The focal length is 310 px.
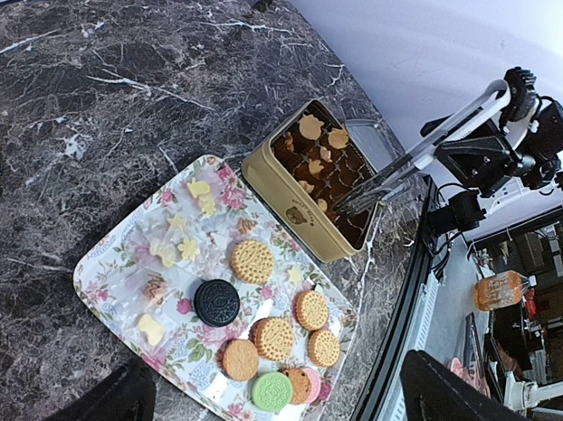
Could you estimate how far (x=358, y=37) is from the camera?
2.488 ft

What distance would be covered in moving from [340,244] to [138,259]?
23.5 cm

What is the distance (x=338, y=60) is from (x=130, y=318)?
76.0 cm

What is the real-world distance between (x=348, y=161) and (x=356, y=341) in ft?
0.866

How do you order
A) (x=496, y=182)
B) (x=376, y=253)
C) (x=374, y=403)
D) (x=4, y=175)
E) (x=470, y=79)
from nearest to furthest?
(x=4, y=175) < (x=496, y=182) < (x=374, y=403) < (x=376, y=253) < (x=470, y=79)

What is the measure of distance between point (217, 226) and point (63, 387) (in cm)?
21.9

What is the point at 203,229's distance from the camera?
31.0 centimetres

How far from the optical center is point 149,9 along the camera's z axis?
0.373 metres

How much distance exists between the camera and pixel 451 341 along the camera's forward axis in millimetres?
606

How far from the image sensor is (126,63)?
0.317m

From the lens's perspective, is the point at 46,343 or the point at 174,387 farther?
the point at 174,387

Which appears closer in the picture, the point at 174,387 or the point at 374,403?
the point at 174,387

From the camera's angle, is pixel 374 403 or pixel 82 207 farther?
pixel 374 403

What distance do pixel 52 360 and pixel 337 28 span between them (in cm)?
93.7

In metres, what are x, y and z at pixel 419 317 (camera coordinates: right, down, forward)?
(0.270, 0.208, 0.540)

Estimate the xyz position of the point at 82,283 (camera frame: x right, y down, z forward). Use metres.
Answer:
(-0.160, 0.059, 0.211)

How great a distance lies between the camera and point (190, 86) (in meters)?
0.375

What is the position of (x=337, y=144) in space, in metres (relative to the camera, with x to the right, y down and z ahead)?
(0.083, -0.099, 0.453)

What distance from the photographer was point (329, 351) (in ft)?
1.138

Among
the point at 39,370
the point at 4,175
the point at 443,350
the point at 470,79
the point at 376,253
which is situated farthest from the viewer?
the point at 470,79

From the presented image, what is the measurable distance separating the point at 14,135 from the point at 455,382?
0.347 metres

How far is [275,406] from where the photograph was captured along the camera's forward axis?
0.274m

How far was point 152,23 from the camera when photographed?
368 millimetres
